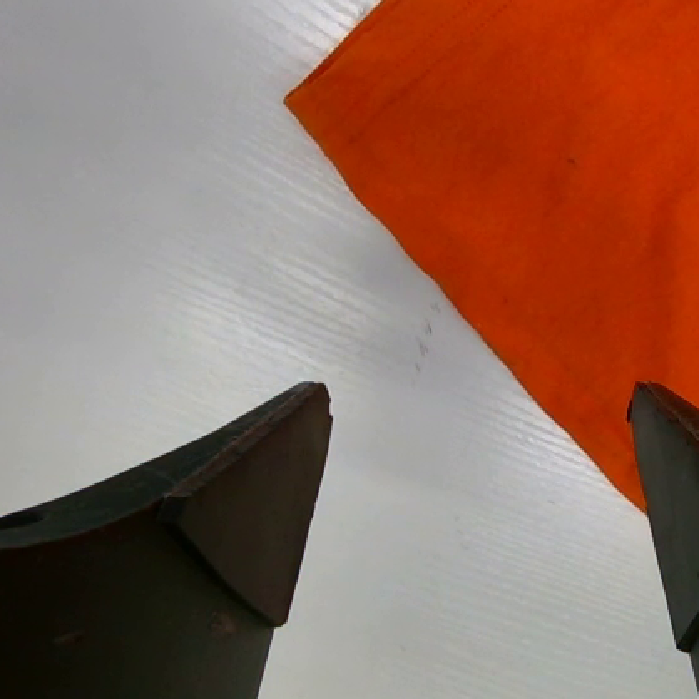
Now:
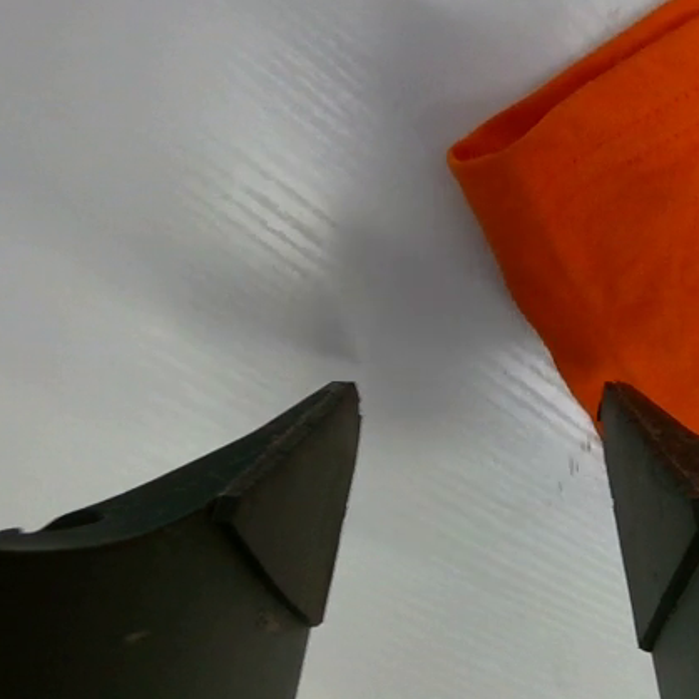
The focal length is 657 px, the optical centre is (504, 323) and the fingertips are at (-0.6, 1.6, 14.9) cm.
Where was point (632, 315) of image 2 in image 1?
[445, 197]
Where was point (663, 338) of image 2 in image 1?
[472, 211]
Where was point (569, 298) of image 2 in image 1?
[397, 192]
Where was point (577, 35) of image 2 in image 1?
[347, 17]
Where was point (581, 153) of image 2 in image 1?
[372, 83]
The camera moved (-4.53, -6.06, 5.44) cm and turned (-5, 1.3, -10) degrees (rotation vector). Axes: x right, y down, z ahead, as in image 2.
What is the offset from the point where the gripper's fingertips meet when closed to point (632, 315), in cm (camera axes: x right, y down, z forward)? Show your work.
Same point in image 1: (445, 197)
Lens distortion: small
Corrected for the turn = (445, 197) rotated by (5, -1.3, 10) degrees = (457, 126)
Parallax in y = 126 - 315 = -189 px
Pixels from centre = 126 - 323 = -197 px
Depth = (focal length * move down - pixels from centre * move ahead) / parallax = (657 * (-6.06) - (-197) * 5.44) / (-189) = (-3981.42 - (-1071.68)) / (-189) = -2909.74 / (-189) = 15.4 cm
Right of the camera = (x - centre x) * depth / focal length = (632 - 504) * 15.4 / 657 = 3.0 cm
Down from the camera = (y - centre y) * depth / focal length = (315 - 323) * 15.4 / 657 = -0.2 cm
Offset = (right, down, depth) - fingertips = (3.0, -0.2, 15.4) - (-0.6, 1.6, 14.9) = (3.6, -1.8, 0.5) cm
Would the fingertips close on that exact spot? no
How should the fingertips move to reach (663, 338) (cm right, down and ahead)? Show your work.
Same point in image 1: (472, 211)
Lens distortion: small
Corrected for the turn = (472, 211) rotated by (5, -1.3, 10) degrees = (482, 146)
Parallax in y = 146 - 338 = -192 px
Pixels from centre = 146 - 323 = -177 px
Depth = (focal length * move down - pixels from centre * move ahead) / parallax = (657 * (-6.06) - (-177) * 5.44) / (-192) = (-3981.42 - (-962.88)) / (-192) = -3018.54 / (-192) = 15.7 cm
Right of the camera = (x - centre x) * depth / focal length = (663 - 504) * 15.7 / 657 = 3.8 cm
Down from the camera = (y - centre y) * depth / focal length = (338 - 323) * 15.7 / 657 = 0.4 cm
Offset = (right, down, depth) - fingertips = (3.8, 0.4, 15.7) - (-0.6, 1.6, 14.9) = (4.4, -1.2, 0.8) cm
Would the fingertips close on that exact spot? maybe
